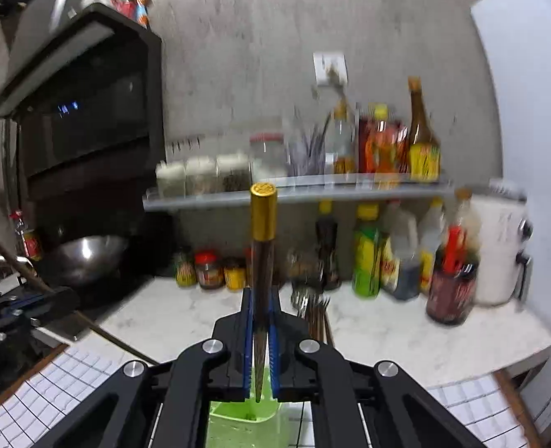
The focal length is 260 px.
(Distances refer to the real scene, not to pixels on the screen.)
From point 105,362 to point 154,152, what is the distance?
0.593 meters

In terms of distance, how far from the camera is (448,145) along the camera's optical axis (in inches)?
23.45

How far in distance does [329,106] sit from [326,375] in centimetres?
68.9

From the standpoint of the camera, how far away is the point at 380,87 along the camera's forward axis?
23.34 inches

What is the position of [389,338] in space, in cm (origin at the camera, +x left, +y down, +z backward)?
(-24.5, 23.9, -46.2)

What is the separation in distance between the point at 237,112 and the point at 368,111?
1.172ft

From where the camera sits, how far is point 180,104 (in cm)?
68.7

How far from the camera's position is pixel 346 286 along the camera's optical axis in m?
0.711

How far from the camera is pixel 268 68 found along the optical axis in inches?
24.69

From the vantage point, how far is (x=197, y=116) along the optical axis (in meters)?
0.690

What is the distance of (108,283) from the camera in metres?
0.651

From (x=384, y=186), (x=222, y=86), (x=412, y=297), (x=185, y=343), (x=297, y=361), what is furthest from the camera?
(x=222, y=86)

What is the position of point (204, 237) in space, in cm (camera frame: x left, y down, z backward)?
(22.1, 4.3, -77.4)

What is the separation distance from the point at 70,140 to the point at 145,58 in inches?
17.45

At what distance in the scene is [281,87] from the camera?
638mm

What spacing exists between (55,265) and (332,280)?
2.912ft

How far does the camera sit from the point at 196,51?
2.082 feet

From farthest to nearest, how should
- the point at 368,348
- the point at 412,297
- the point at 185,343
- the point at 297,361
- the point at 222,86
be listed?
the point at 222,86
the point at 412,297
the point at 185,343
the point at 368,348
the point at 297,361

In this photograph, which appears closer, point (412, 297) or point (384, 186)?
point (384, 186)

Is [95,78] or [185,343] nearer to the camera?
[185,343]

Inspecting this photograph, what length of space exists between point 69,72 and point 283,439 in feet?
4.118

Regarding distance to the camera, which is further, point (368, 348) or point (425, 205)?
point (425, 205)

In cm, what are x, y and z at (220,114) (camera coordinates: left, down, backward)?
(15.6, -32.0, -68.0)
